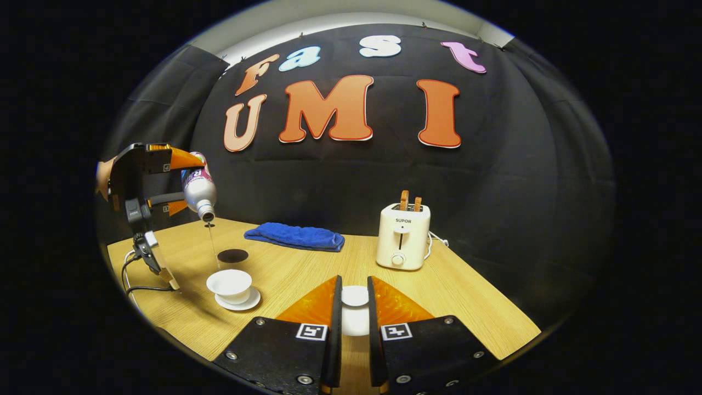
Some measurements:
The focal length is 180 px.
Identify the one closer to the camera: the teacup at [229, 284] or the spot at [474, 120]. The teacup at [229, 284] sits closer.
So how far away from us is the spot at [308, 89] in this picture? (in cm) Close to 57.2 centimetres.
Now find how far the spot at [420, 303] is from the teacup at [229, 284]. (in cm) ~33.8 centimetres
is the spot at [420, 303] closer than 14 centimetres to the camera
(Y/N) N.
